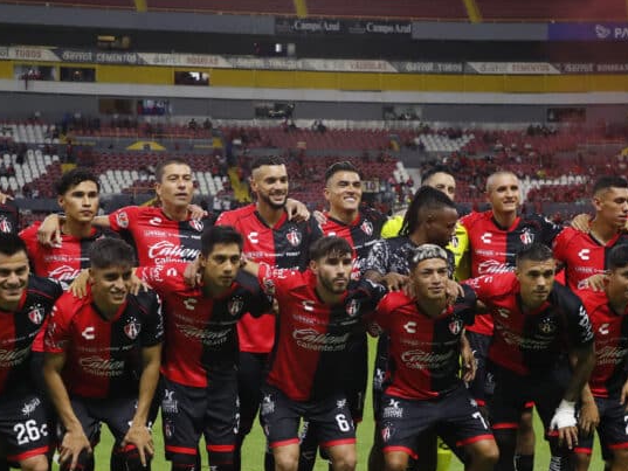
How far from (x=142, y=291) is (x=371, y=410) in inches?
273

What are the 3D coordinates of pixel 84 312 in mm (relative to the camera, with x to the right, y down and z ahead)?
(-1330, 452, 6165)

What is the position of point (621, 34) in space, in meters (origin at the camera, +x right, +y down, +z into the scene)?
(14.26, -9.32, 48.26)

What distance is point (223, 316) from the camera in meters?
6.48

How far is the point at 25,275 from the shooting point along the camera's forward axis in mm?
5929

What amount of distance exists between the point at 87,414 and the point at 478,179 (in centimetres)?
4087

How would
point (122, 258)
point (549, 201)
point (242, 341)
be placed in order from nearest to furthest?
point (122, 258)
point (242, 341)
point (549, 201)

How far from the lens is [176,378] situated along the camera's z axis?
6.50m

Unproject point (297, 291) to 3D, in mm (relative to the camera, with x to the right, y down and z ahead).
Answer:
(-101, 353, 6565)

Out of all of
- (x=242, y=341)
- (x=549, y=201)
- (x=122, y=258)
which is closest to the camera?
(x=122, y=258)

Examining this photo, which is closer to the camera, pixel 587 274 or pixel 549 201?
pixel 587 274

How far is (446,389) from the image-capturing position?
21.8ft

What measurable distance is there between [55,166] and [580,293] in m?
40.6

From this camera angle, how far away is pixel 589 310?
22.3 ft

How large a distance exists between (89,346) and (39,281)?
477 millimetres

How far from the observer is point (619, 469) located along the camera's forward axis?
6.69m

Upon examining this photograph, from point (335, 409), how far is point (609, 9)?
46145 mm

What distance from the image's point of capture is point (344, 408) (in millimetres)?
6625

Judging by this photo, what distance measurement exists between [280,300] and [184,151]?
41448 millimetres

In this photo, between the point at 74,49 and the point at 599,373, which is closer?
the point at 599,373

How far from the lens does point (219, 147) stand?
47637mm

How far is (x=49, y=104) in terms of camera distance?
161ft

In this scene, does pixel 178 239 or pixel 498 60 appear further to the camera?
pixel 498 60
